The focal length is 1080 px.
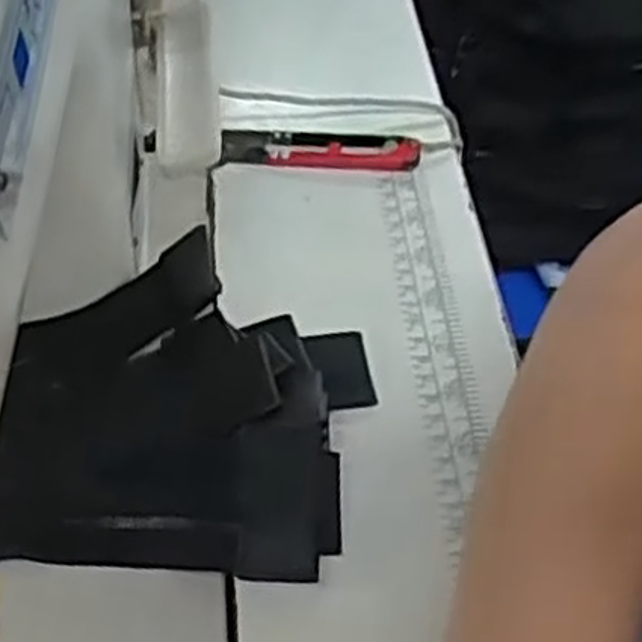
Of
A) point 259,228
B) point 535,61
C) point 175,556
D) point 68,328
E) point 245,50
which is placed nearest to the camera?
point 175,556

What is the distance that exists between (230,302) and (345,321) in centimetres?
4.6

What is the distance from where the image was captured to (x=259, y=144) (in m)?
0.51

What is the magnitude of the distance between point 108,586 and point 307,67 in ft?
1.37

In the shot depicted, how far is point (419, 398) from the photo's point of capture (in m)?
0.41

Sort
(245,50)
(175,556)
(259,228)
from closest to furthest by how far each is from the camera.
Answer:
(175,556), (259,228), (245,50)

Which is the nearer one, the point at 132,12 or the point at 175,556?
the point at 175,556

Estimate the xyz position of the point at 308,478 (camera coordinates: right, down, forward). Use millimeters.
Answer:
(-4, 52, 353)

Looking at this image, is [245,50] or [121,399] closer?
[121,399]

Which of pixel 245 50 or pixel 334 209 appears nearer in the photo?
pixel 334 209

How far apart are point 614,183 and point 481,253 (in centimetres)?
38.5

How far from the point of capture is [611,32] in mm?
734

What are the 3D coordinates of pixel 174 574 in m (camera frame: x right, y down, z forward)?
(-0.047, 0.082, 0.341)

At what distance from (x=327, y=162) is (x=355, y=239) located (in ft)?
0.18

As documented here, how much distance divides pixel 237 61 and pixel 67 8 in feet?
0.77

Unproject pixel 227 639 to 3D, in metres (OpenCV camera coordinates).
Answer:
(-0.029, 0.100, 0.329)

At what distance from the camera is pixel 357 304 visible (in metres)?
0.43

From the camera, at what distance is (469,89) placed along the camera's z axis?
29.96 inches

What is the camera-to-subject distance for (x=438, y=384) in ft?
1.36

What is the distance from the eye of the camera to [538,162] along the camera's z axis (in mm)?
814

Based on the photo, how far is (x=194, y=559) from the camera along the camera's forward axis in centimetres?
34.1

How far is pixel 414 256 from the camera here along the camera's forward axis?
466mm

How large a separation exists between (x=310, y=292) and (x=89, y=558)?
146 mm
